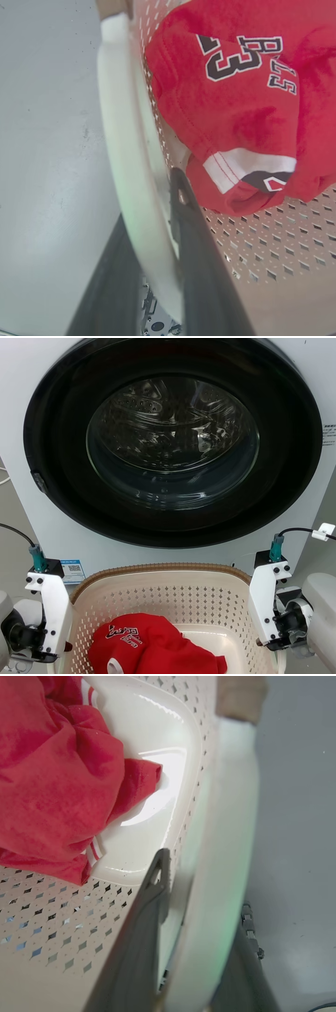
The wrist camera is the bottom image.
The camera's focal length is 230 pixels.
### Give the depth of pixel (x=332, y=698) relative to the camera. Answer in centimetres. No need to be exact.
37 cm

### Find the depth of pixel (x=9, y=703). Answer in centimetres. No need to be exact.
16 cm

### For this image, determine the depth of pixel (x=127, y=804). Answer in centimetres. No need to be exact.
23 cm

### Depth to pixel (x=49, y=721), please. Answer in centimetres. No need to be exact.
18 cm

### Which one is deeper in the image, pixel (x=97, y=909) or pixel (x=37, y=691)?
Pixel (x=97, y=909)

### Estimate the camera's range to pixel (x=60, y=883). Answer in centimetres. No need to be exact.
26 cm

